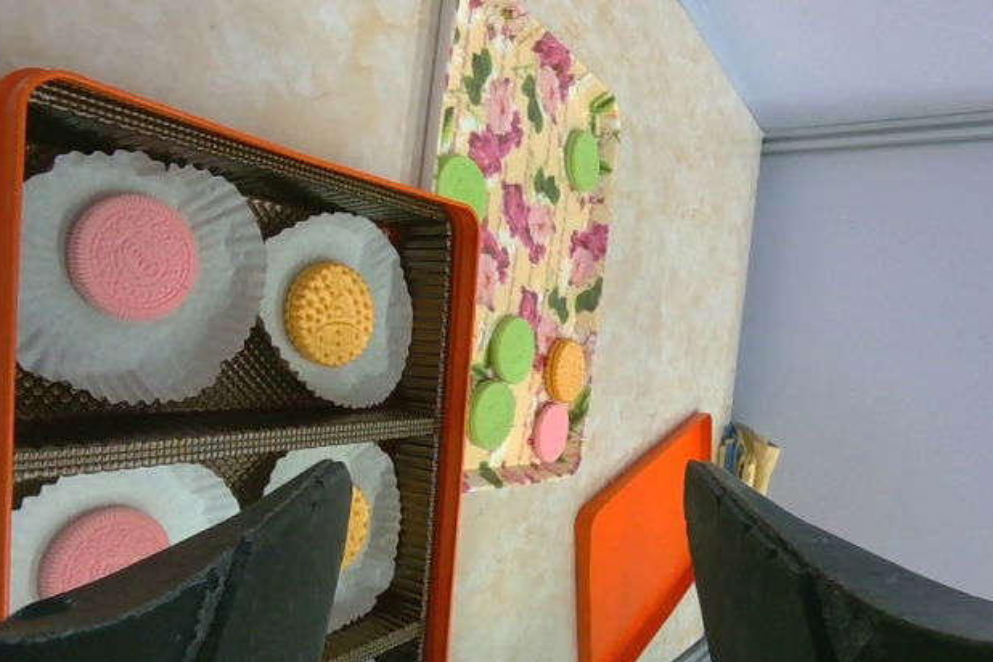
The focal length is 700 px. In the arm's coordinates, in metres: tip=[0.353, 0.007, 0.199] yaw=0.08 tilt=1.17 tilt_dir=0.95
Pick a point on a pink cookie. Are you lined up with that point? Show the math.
Pink cookie: at (130, 240)
Going straight down, the gripper lands at: (132, 419)
Gap right in the image ≈ 0.007 m
Gap up in the image ≈ 0.062 m
Image right, in the arm's axes = (cos(yaw), sin(yaw)) = (cos(0.08), sin(0.08)) = (0.997, 0.080)
Image up, in the arm's axes = (-sin(yaw), cos(yaw)) = (-0.080, 0.997)
Move = gap right × image right + gap up × image up = 0.007 × (0.997, 0.080) + 0.062 × (-0.080, 0.997) = (0.002, 0.062) m
New position = tip + move = (0.353, 0.007) + (0.002, 0.062) = (0.355, 0.069) m
Distance to move = √(0.002² + 0.062²) = 0.062 m
Lined up (within 0.02 m)? 0.062 ≥ 0.02, so no
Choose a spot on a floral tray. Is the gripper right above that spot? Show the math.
Floral tray: at (524, 95)
Going straight down, the gripper lands at: (132, 419)
Gap right in the image ≈ 0.274 m
Gap up in the image ≈ 0.183 m
Image right, in the arm's axes = (cos(yaw), sin(yaw)) = (cos(0.08), sin(0.08)) = (0.997, 0.080)
Image up, in the arm's axes = (-sin(yaw), cos(yaw)) = (-0.080, 0.997)
Move = gap right × image right + gap up × image up = 0.274 × (0.997, 0.080) + 0.183 × (-0.080, 0.997) = (0.259, 0.204) m
New position = tip + move = (0.353, 0.007) + (0.259, 0.204) = (0.612, 0.211) m
Distance to move = √(0.259² + 0.204²) = 0.330 m
Lined up (within 0.02 m)? 0.330 ≥ 0.02, so no
